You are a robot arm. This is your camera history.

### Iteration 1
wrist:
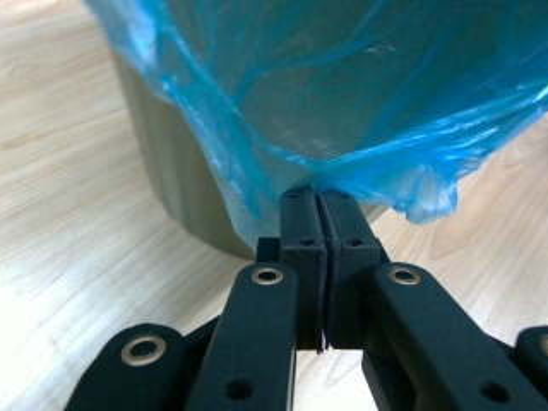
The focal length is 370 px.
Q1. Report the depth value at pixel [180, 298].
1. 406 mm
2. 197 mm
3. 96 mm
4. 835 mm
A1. 2


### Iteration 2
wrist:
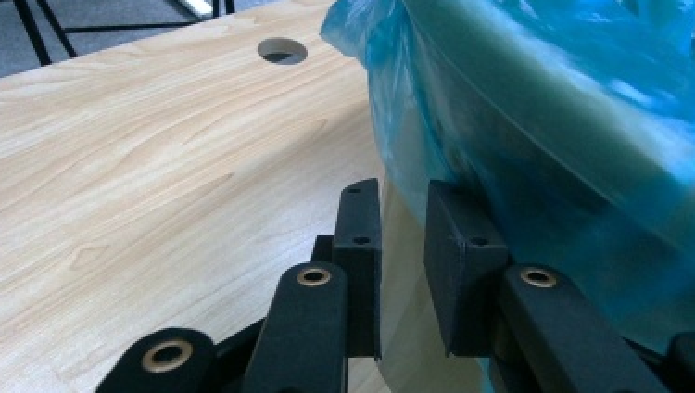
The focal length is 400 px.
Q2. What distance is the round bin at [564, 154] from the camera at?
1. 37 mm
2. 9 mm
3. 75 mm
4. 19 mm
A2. 3

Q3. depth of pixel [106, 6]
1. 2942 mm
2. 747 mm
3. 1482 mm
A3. 3

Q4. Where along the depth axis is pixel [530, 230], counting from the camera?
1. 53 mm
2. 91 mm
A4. 2

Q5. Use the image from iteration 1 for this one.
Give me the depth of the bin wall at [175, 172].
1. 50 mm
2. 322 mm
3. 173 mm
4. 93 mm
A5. 3

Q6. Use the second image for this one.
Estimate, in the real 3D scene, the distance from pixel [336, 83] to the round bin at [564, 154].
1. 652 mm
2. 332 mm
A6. 2

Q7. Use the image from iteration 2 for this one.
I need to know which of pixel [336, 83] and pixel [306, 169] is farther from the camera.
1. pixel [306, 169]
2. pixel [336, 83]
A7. 2

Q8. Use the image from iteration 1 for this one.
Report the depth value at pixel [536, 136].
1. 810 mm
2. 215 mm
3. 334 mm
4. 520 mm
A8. 3

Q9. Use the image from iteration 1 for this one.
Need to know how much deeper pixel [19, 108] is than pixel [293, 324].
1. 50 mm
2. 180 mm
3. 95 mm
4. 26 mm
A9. 2

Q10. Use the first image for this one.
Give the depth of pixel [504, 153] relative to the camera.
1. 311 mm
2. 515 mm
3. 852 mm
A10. 1

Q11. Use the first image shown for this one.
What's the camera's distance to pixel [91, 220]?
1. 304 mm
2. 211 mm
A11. 2

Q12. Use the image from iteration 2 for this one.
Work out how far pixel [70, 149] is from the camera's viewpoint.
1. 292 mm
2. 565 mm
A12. 1

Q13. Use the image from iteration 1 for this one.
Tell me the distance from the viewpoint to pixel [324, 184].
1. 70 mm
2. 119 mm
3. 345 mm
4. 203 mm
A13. 2

